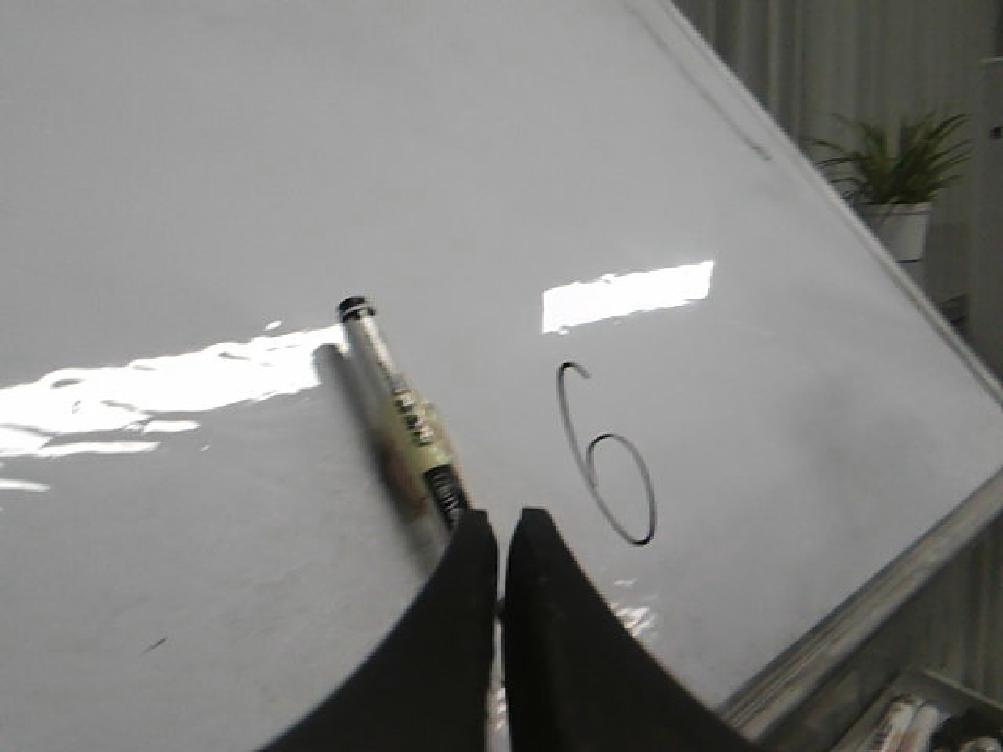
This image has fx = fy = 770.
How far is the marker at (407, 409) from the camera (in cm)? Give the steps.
Real span: about 2.0 cm
Opposite edges: (378, 423), (425, 401)
Span in the image = sqrt((425 - 378)^2 + (423 - 401)^2) = 52 px
Depth = focal length * real span / span in the image = 770 * 2.0 / 52 = 29.6 cm
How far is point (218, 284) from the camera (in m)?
0.312
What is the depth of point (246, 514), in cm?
26.6
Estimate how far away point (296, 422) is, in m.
0.295
